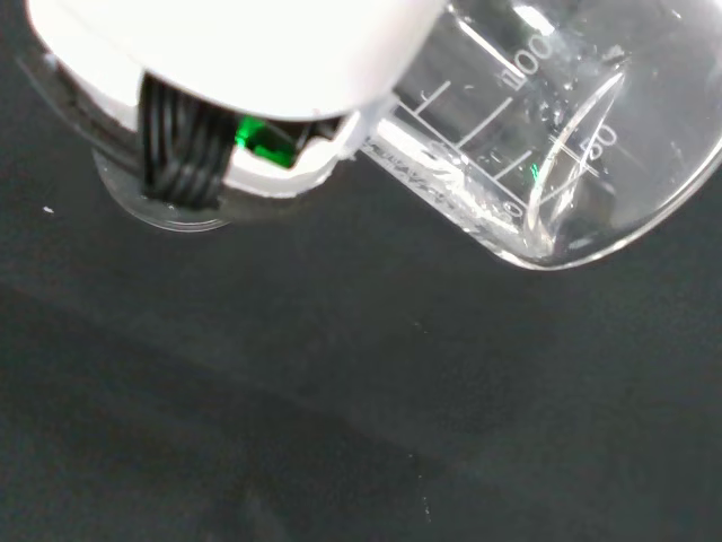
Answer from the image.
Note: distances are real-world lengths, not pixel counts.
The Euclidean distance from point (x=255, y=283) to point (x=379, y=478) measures 8.5 cm.
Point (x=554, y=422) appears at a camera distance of 27.7 cm.
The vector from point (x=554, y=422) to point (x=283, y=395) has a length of 11.0 cm.
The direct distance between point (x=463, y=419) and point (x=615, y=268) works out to 10.1 cm.
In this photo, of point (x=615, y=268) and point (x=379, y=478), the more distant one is point (x=615, y=268).
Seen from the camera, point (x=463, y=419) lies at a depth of 26.7 cm.
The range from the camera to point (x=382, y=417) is 25.8 cm.
